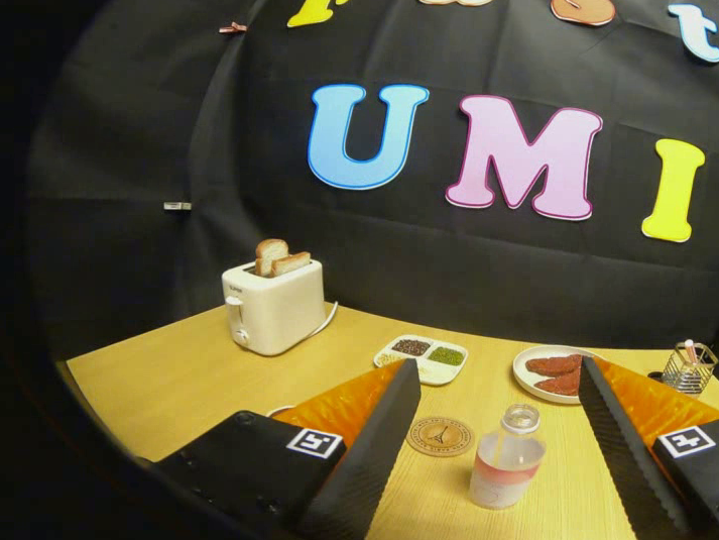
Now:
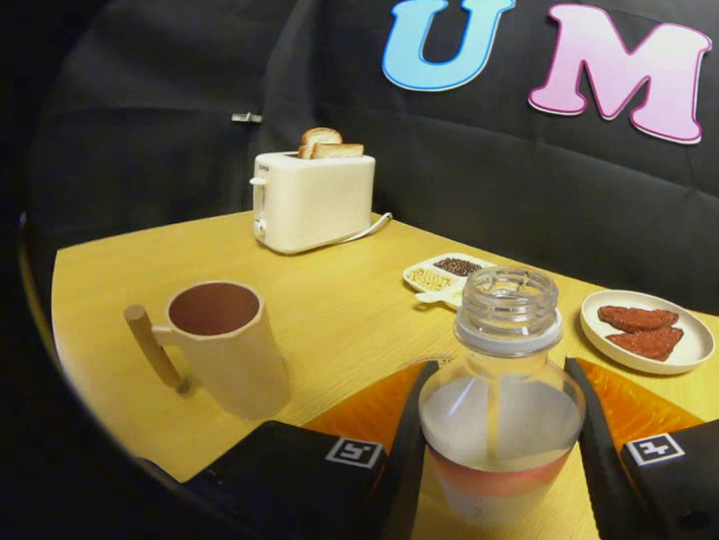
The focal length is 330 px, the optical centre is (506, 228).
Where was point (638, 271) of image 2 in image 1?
[553, 324]
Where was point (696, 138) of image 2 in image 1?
[587, 214]
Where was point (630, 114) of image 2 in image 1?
[532, 201]
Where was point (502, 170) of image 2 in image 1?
[428, 257]
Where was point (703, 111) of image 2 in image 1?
[592, 189]
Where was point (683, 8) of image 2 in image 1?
[580, 87]
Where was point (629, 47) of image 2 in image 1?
[530, 138]
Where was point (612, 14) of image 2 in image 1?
[516, 104]
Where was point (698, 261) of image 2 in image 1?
[600, 309]
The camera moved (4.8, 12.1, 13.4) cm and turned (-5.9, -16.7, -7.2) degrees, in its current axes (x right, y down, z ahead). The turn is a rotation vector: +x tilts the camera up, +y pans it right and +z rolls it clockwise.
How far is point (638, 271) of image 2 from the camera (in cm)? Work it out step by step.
Match in image 1: (553, 324)
Lens distortion: too large to triangulate
Depth ≈ 60.8 cm
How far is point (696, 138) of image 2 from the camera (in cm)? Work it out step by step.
Match in image 1: (587, 214)
Lens distortion: too large to triangulate
Depth ≈ 52.7 cm
